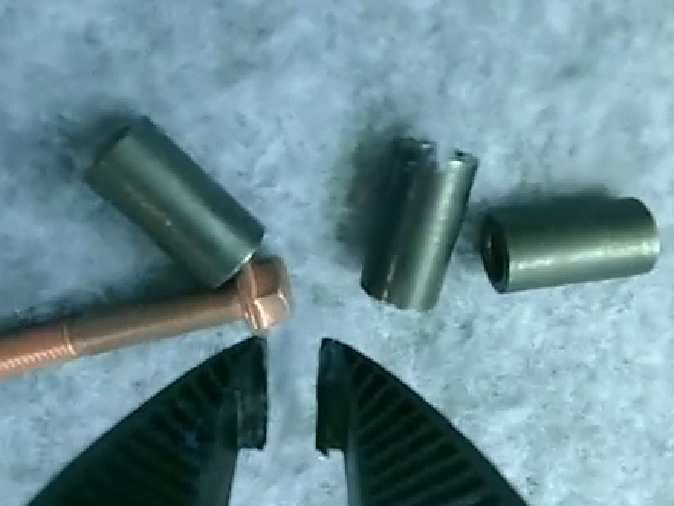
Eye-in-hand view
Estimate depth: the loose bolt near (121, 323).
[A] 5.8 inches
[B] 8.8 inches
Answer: [A]
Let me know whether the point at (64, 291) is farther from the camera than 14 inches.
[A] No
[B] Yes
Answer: [A]
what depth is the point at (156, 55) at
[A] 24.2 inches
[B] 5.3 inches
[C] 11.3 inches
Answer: [B]
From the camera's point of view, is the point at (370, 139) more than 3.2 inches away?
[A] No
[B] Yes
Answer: [B]
